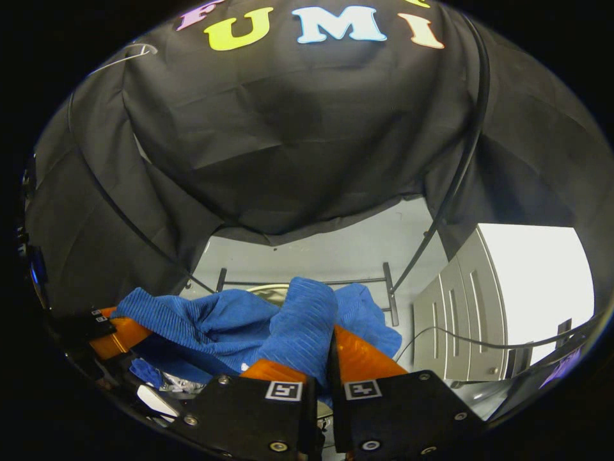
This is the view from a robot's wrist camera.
the surface at (x=352, y=186) depth value: 36.7 inches.
white cabinet in frame: Y.
